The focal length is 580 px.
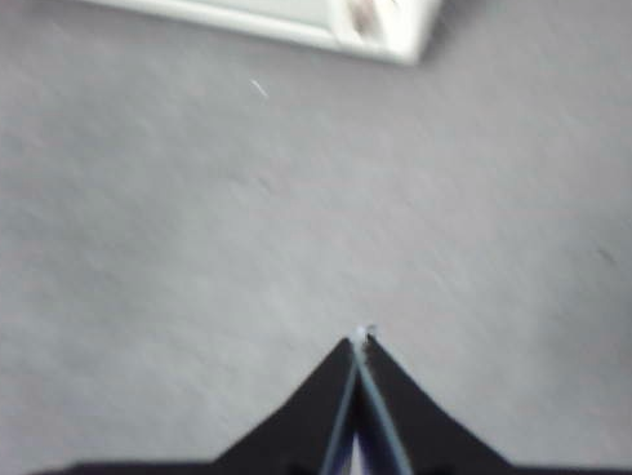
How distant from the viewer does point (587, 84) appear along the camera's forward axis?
440 mm

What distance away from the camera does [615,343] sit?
14.18 inches

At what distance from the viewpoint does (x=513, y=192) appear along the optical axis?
413 millimetres

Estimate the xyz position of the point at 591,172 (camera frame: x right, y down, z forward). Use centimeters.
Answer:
(20.0, -4.8, 41.0)

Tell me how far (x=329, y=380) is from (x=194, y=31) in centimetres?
47.2

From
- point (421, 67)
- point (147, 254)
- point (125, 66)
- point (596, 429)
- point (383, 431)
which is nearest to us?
point (383, 431)

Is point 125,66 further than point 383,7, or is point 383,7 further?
point 125,66

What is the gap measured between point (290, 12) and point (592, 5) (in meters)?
0.251

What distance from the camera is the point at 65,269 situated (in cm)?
43.8

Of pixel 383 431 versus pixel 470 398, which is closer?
pixel 383 431

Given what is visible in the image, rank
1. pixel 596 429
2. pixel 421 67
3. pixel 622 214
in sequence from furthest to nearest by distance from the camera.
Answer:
pixel 421 67
pixel 622 214
pixel 596 429

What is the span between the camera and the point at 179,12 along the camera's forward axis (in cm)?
49.9

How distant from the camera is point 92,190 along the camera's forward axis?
463 millimetres

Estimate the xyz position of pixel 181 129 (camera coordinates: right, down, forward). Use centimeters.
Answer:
(-10.7, -8.6, 47.5)

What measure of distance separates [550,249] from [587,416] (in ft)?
0.364

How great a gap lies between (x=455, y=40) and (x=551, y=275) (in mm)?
215

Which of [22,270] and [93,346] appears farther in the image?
[22,270]

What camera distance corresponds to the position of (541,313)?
0.375 m

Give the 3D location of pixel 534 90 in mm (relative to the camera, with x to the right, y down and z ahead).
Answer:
(171, -115, 445)

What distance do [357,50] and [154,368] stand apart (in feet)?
0.907

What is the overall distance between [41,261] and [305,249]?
19.2 centimetres

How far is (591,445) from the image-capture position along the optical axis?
0.340m

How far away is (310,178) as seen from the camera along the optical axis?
1.447 feet
